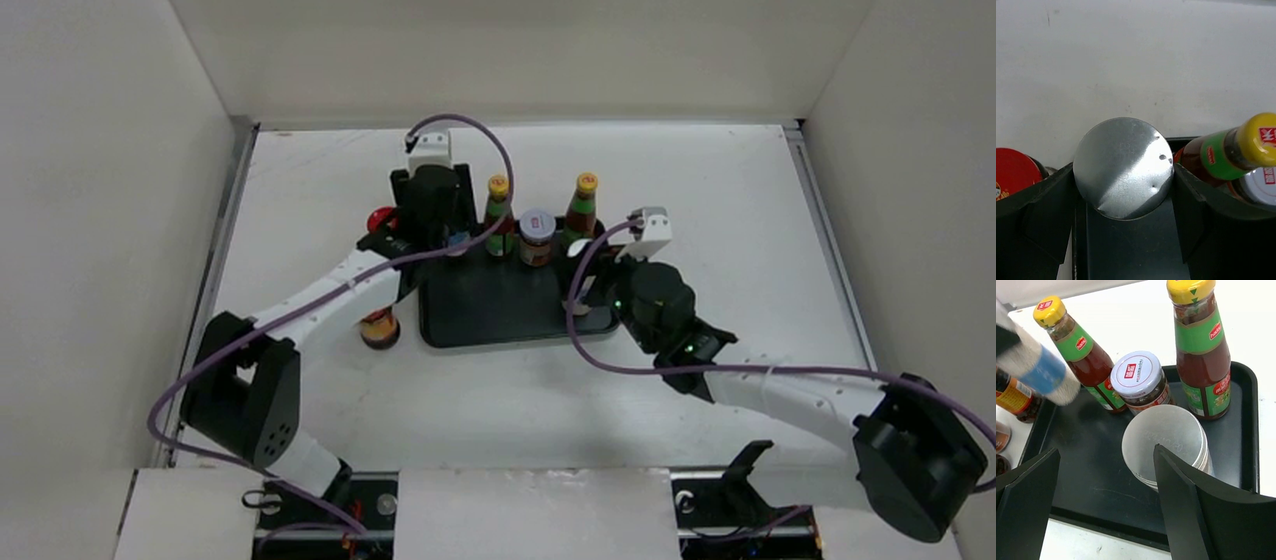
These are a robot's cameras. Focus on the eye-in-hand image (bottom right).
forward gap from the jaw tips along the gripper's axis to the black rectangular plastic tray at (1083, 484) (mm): 66
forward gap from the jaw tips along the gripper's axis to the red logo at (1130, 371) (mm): 135
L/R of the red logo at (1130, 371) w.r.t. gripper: right
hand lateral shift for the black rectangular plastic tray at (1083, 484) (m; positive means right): -0.038
